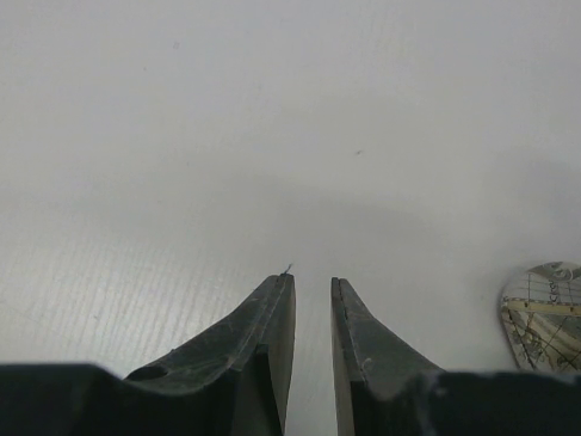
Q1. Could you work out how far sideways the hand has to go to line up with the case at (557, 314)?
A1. Right: 12.5 centimeters

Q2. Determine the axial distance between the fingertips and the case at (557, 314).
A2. About 3.9 centimeters

